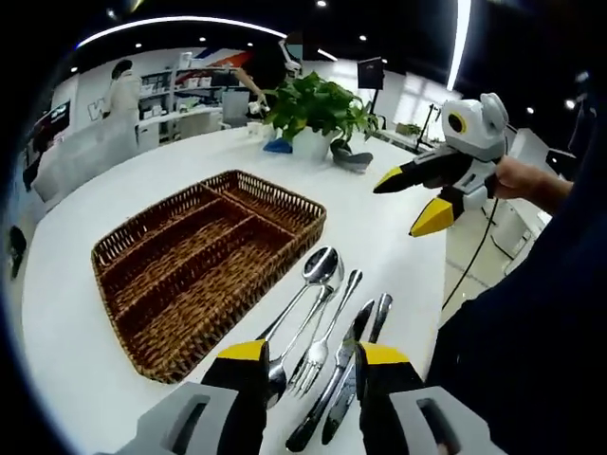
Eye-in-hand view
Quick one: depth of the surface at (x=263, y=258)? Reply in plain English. The depth is 28.9 cm.
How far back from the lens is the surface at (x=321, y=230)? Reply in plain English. Roughly 34.7 cm.
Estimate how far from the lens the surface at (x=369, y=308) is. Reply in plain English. Depth: 26.6 cm.
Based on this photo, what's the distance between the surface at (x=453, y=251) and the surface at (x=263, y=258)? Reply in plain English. It's about 226.5 cm.
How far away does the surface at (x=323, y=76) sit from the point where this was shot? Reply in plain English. Maybe 386.6 cm.
